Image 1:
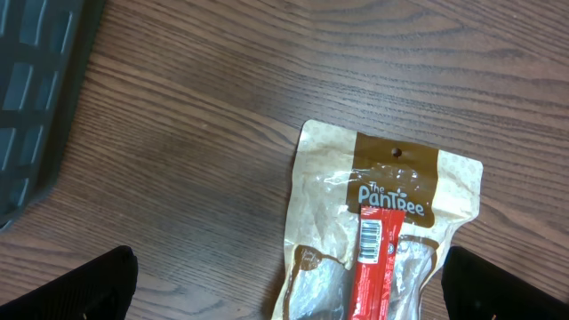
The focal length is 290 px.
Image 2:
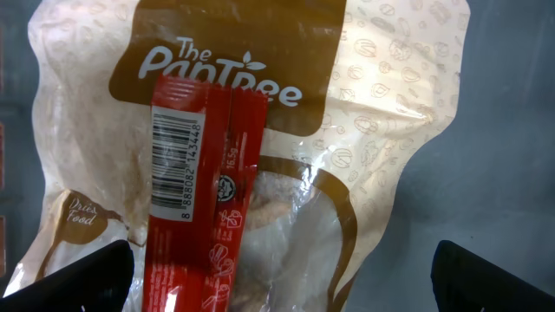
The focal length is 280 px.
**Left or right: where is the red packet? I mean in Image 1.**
right

